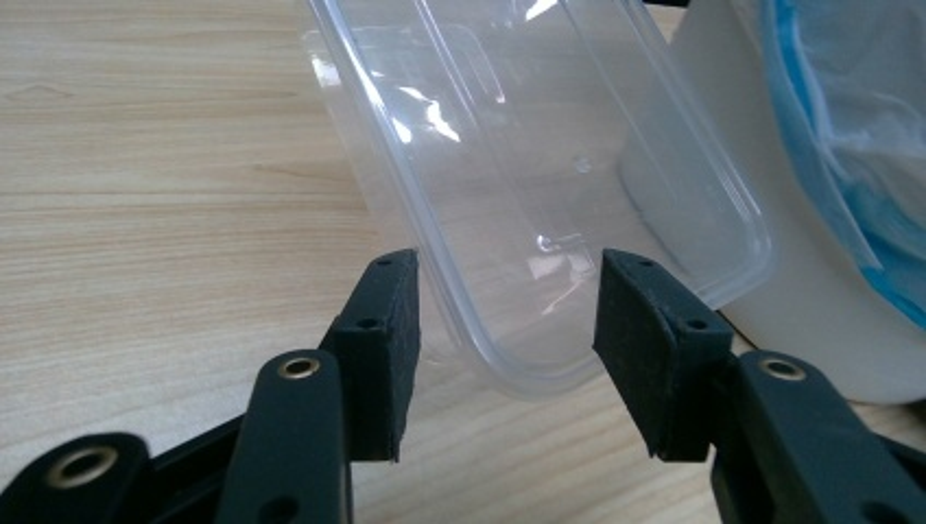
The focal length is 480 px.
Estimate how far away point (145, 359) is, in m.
0.137
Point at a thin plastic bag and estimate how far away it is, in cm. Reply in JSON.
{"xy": [844, 46], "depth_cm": 13.1}
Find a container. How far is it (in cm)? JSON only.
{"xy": [538, 158], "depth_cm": 24.2}
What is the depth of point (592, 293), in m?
0.195
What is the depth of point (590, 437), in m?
0.152
